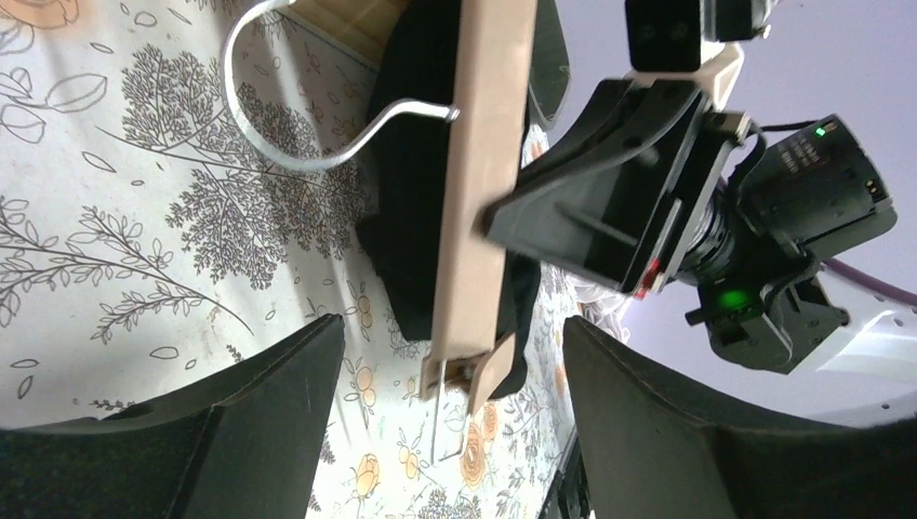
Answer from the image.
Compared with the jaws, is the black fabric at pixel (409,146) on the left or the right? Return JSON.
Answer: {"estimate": "left"}
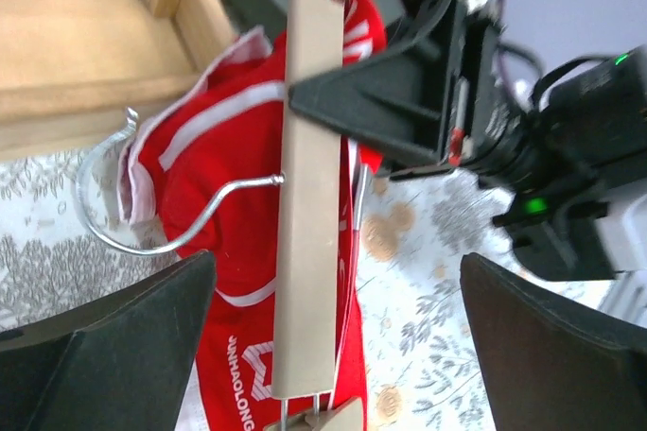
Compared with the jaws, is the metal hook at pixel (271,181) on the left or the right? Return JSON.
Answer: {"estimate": "left"}
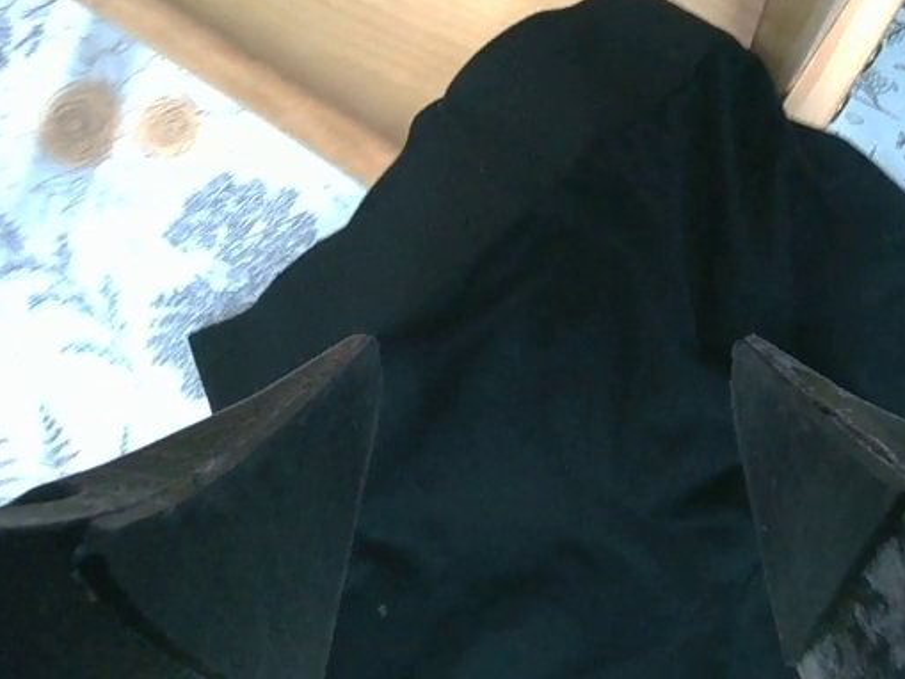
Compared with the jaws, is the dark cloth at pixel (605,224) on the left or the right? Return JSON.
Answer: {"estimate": "right"}
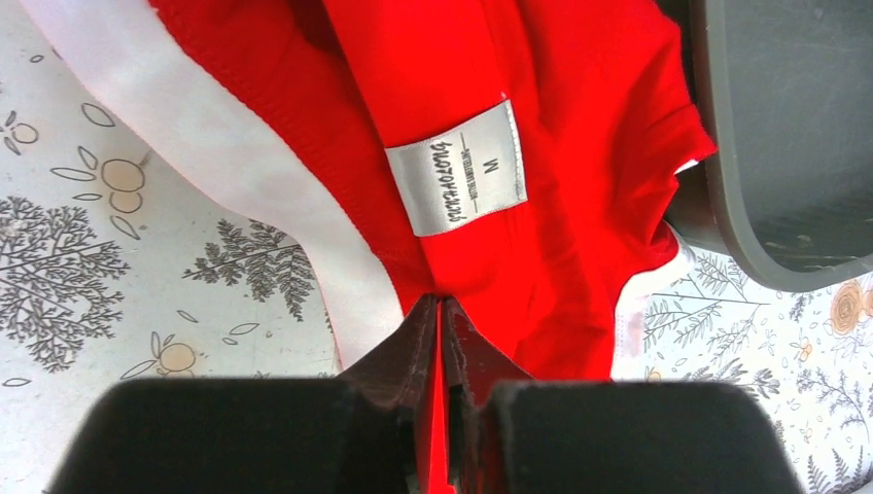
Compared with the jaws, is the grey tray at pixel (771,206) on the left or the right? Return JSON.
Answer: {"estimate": "right"}
